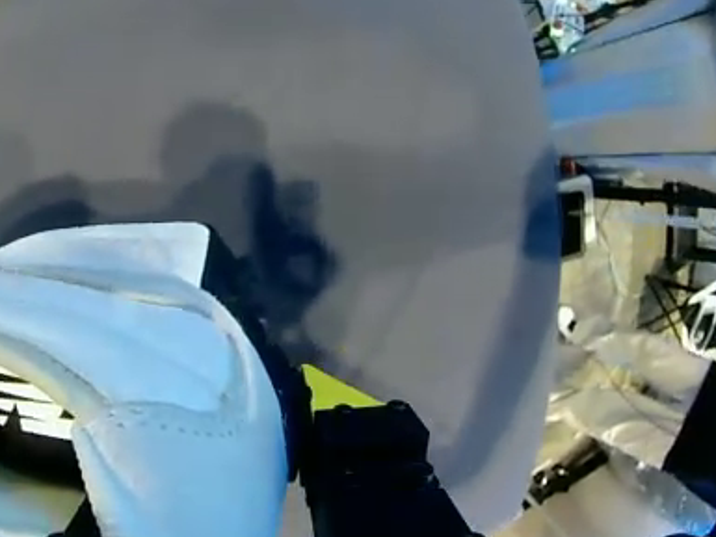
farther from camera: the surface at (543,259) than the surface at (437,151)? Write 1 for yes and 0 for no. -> 1
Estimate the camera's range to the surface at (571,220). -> 102.4cm
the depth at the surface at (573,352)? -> 150.7cm
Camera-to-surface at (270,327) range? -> 40.2cm
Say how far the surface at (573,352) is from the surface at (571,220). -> 76.3cm
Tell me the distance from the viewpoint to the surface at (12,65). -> 25.4cm
